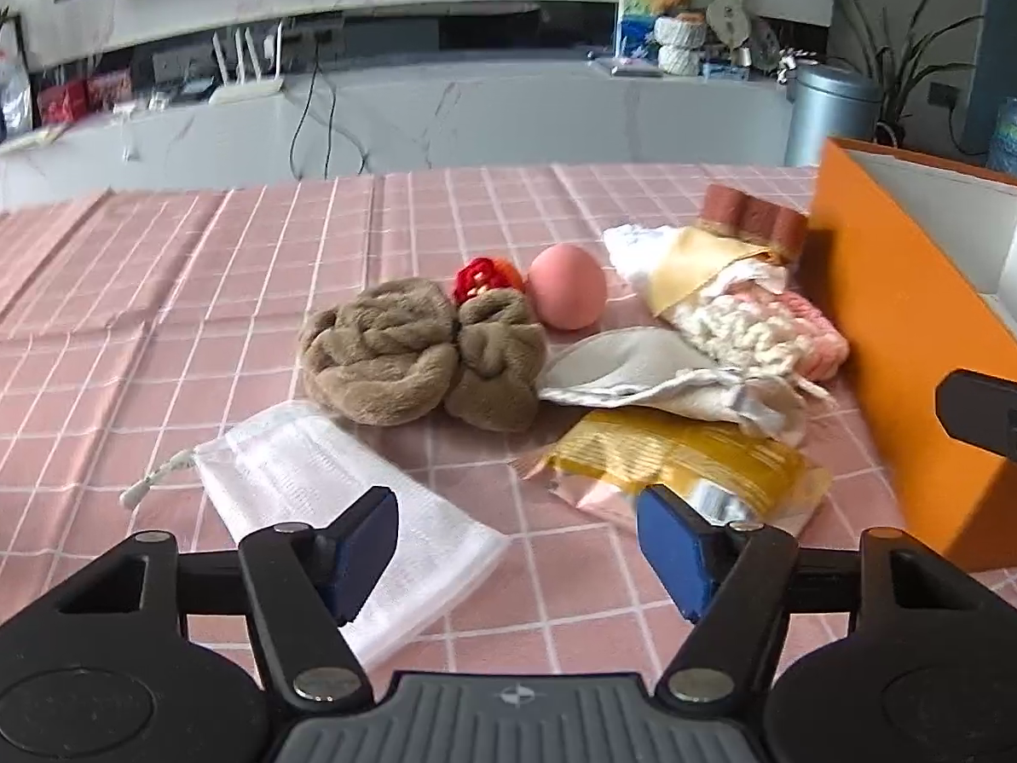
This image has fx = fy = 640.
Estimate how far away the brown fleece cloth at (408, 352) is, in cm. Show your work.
True size ≈ 12.3 cm
Opposite edges: (302, 347), (545, 359)
Size in the image = √((545 − 302)² + (359 − 347)²) = 243 px
Distance from the camera = focal length × true size / size in the image = 640 × 12.3 / 243 = 32.4 cm
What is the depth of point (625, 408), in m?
0.295
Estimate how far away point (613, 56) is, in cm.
172.6
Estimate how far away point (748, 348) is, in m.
0.338
